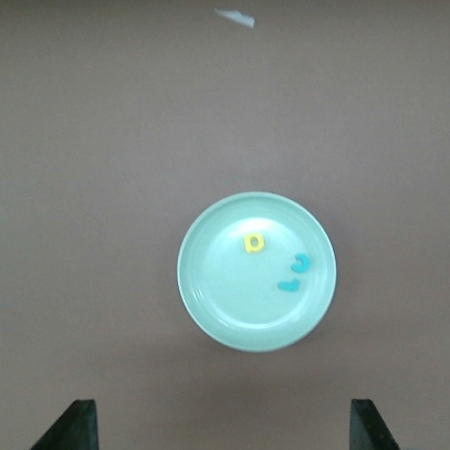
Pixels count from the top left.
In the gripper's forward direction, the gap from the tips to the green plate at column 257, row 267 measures 15 in.
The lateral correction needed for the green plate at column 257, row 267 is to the right.
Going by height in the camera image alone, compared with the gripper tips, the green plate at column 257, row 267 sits higher.
